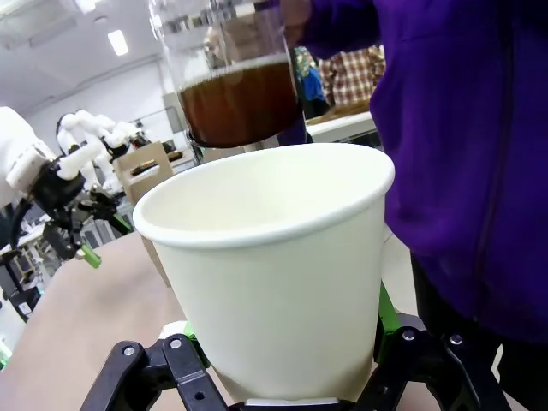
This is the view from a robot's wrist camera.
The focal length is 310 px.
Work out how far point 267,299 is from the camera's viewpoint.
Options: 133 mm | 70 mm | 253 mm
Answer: 70 mm
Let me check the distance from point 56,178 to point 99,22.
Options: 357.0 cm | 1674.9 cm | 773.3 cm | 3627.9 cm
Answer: 357.0 cm
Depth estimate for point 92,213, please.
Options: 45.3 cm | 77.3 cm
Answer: 45.3 cm
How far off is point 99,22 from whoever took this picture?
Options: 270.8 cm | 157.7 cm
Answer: 270.8 cm
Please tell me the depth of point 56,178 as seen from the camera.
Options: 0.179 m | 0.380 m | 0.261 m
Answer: 0.380 m
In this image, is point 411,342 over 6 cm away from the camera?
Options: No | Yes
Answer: Yes
